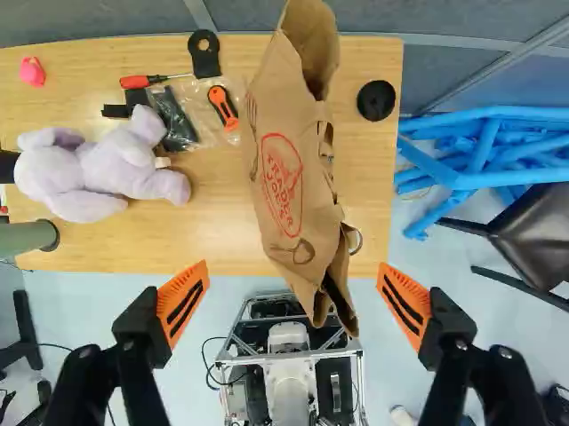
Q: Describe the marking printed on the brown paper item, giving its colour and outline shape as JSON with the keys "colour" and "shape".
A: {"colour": "red", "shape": "oval"}
Q: Find the distance between the point at (x=386, y=196) and the camera. (Unit: centimetres)
A: Roughly 55.0 centimeters.
Q: In this image, is the point at (x=106, y=135) over 30 centimeters away from the camera? Answer yes or no.
A: Yes.
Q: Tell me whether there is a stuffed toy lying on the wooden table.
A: Yes, there is.
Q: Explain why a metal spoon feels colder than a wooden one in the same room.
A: Metal conducts heat away from your hand faster than wood does.
Q: Which sits in front relative to the camera, the bag located at (x=289, y=169) or the point at (x=479, y=51)?
A: The bag located at (x=289, y=169).
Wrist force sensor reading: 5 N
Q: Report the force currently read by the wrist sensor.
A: 5 N
Q: How much is the distance from the bag located at (x=289, y=169) to the point at (x=386, y=196)? (Unit: centimetres)
A: Roughly 32.6 centimeters.
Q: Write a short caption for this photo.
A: Robot gripper above a cluttered wooden table
